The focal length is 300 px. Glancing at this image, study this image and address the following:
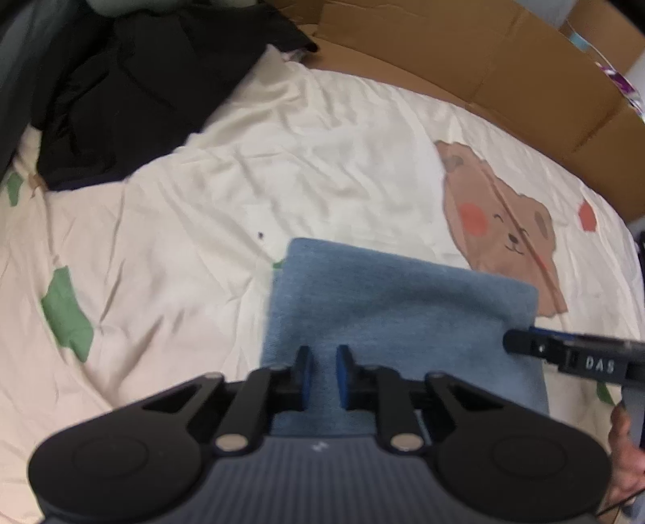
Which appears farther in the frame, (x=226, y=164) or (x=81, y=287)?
(x=226, y=164)

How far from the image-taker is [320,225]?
22.7cm

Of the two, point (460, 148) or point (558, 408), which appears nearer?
point (558, 408)

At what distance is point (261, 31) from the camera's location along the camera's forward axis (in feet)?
0.72

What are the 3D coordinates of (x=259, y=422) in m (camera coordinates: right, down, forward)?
(-0.016, 0.035, 0.066)

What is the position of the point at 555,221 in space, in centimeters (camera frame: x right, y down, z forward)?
(30.8, -7.8, 30.0)

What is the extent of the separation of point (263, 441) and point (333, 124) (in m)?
0.28

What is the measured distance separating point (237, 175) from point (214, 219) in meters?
0.04

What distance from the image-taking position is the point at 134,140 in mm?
202

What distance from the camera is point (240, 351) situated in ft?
0.64

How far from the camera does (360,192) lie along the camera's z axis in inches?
9.63

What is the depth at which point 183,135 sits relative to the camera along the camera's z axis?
224 mm

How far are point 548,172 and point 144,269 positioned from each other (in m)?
0.52

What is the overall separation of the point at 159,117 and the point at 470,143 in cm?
34.4

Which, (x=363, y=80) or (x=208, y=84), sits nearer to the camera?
(x=208, y=84)

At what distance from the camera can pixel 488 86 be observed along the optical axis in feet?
1.08

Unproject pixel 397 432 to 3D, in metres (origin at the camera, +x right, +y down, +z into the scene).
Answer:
(0.017, 0.035, 0.061)

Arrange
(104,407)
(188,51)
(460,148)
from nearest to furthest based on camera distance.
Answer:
(104,407) < (188,51) < (460,148)

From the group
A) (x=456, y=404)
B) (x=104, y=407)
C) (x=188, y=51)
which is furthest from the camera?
(x=188, y=51)

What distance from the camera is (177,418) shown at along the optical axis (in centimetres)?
6.3

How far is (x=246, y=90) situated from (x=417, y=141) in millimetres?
185

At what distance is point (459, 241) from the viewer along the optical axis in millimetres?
249

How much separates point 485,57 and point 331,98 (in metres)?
0.26
